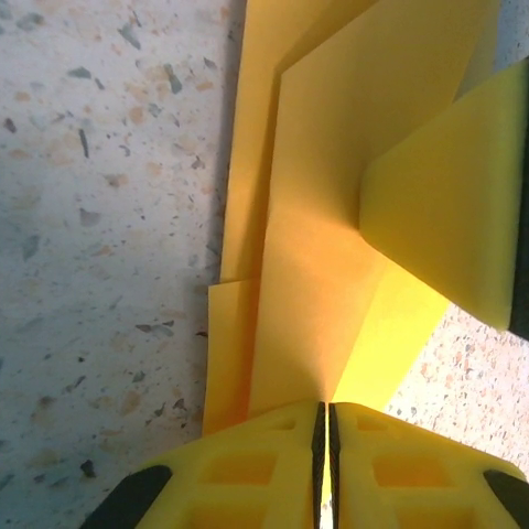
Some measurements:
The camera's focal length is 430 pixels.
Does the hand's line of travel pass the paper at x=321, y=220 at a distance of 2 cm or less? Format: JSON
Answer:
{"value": false}
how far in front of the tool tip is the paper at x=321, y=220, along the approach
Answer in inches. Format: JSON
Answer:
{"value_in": 0.7}
